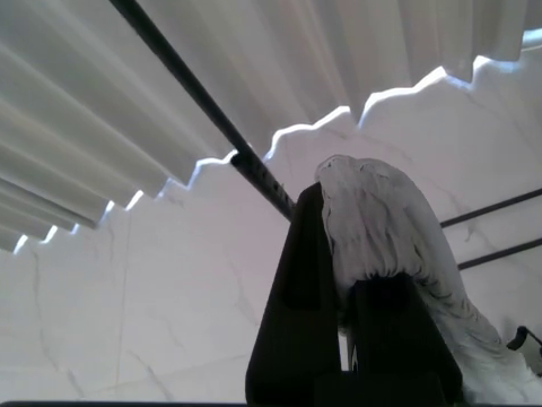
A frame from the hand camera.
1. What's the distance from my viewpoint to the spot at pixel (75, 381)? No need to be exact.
1.5 metres
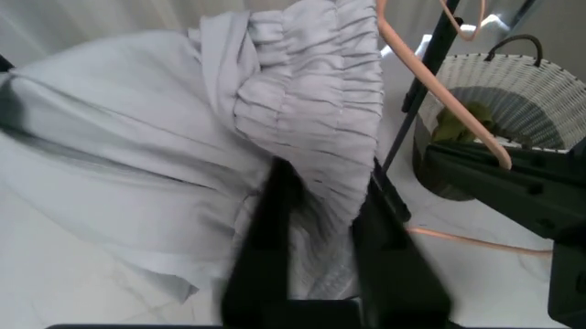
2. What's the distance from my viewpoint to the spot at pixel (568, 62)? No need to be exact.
1.2 metres
